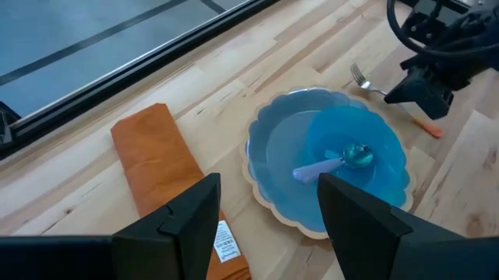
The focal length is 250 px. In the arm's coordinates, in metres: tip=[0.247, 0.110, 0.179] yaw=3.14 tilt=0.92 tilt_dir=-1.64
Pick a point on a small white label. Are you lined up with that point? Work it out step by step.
Small white label: at (226, 245)
Going straight down, the gripper lands at: (246, 256)
Gap right in the image ≈ -0.022 m
Gap up in the image ≈ 0.006 m
Image right, in the arm's axes = (cos(yaw), sin(yaw)) = (cos(3.14), sin(3.14)) = (-1.000, 0.002)
Image up, in the arm's axes = (-sin(yaw), cos(yaw)) = (-0.002, -1.000)
Move = gap right × image right + gap up × image up = -0.022 × (-1.000, 0.002) + 0.006 × (-0.002, -1.000) = (0.022, -0.006) m
Goal = tip + move = (0.247, 0.110) + (0.022, -0.006) = (0.269, 0.104) m
Distance to move = √(0.022² + (-0.006)²) = 0.023 m
Lined up (within 0.02 m)? 0.023 ≥ 0.02, so no
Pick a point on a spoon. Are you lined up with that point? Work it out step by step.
Spoon: at (357, 156)
Going straight down, the gripper lands at: (246, 256)
Gap right in the image ≈ 0.138 m
Gap up in the image ≈ 0.114 m
Image right, in the arm's axes = (cos(yaw), sin(yaw)) = (cos(3.14), sin(3.14)) = (-1.000, 0.002)
Image up, in the arm's axes = (-sin(yaw), cos(yaw)) = (-0.002, -1.000)
Move = gap right × image right + gap up × image up = 0.138 × (-1.000, 0.002) + 0.114 × (-0.002, -1.000) = (-0.138, -0.114) m
Goal = tip + move = (0.247, 0.110) + (-0.138, -0.114) = (0.109, -0.004) m
Distance to move = √((-0.138)² + (-0.114)²) = 0.179 m
Lined up (within 0.02 m)? 0.179 ≥ 0.02, so no
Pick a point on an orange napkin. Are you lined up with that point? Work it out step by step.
Orange napkin: at (158, 162)
Going straight down, the gripper lands at: (246, 256)
Gap right in the image ≈ -0.106 m
Gap up in the image ≈ 0.097 m
Image right, in the arm's axes = (cos(yaw), sin(yaw)) = (cos(3.14), sin(3.14)) = (-1.000, 0.002)
Image up, in the arm's axes = (-sin(yaw), cos(yaw)) = (-0.002, -1.000)
Move = gap right × image right + gap up × image up = -0.106 × (-1.000, 0.002) + 0.097 × (-0.002, -1.000) = (0.106, -0.097) m
Goal = tip + move = (0.247, 0.110) + (0.106, -0.097) = (0.353, 0.013) m
Distance to move = √(0.106² + (-0.097)²) = 0.144 m
Lined up (within 0.02 m)? 0.144 ≥ 0.02, so no
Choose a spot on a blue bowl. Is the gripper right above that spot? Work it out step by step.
Blue bowl: at (344, 125)
Going straight down, the gripper lands at: (246, 256)
Gap right in the image ≈ 0.129 m
Gap up in the image ≈ 0.160 m
Image right, in the arm's axes = (cos(yaw), sin(yaw)) = (cos(3.14), sin(3.14)) = (-1.000, 0.002)
Image up, in the arm's axes = (-sin(yaw), cos(yaw)) = (-0.002, -1.000)
Move = gap right × image right + gap up × image up = 0.129 × (-1.000, 0.002) + 0.160 × (-0.002, -1.000) = (-0.129, -0.160) m
Goal = tip + move = (0.247, 0.110) + (-0.129, -0.160) = (0.118, -0.050) m
Distance to move = √((-0.129)² + (-0.160)²) = 0.206 m
Lined up (within 0.02 m)? 0.206 ≥ 0.02, so no
